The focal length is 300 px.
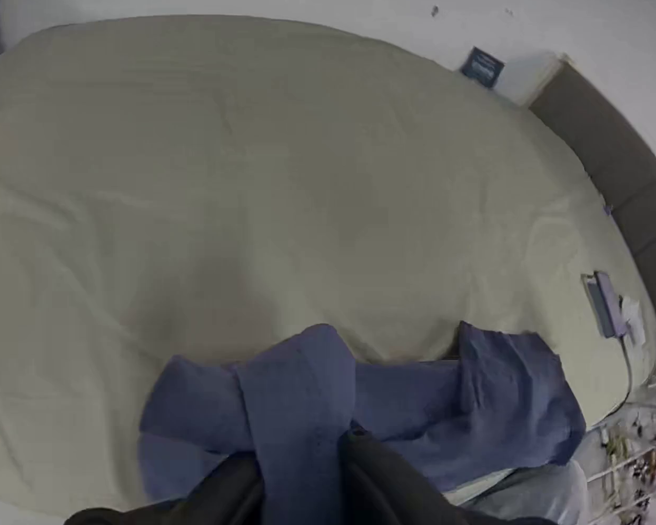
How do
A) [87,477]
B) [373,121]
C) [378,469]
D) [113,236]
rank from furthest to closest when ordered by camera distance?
[373,121] > [113,236] > [87,477] > [378,469]

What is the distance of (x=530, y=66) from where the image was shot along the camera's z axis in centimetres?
92.0

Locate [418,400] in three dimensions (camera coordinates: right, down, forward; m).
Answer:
(0.080, 0.119, 0.233)

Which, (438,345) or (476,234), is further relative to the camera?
(476,234)

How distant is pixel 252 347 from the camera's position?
9.02 inches

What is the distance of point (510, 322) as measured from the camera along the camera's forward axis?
1.127 ft

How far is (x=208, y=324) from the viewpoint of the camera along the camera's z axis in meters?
0.23

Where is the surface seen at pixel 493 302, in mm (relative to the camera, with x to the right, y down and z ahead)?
(214, 48, 348)

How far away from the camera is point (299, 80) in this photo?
0.47 m

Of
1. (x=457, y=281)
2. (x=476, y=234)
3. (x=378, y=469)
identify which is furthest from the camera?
(x=476, y=234)

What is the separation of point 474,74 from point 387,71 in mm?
662

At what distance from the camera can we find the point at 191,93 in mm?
371

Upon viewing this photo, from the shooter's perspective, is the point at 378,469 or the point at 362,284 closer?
the point at 378,469

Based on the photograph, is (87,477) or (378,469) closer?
(378,469)

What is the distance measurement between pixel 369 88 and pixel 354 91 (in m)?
0.05

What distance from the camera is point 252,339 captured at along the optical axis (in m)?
0.23

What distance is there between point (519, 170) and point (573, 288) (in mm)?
289

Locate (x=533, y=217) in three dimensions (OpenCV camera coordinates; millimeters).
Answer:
(400, -96, 495)

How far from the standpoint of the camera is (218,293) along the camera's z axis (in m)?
0.24

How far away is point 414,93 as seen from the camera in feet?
1.96

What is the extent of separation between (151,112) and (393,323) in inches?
15.96

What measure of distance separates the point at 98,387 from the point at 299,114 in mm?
416

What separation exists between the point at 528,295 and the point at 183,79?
2.065ft
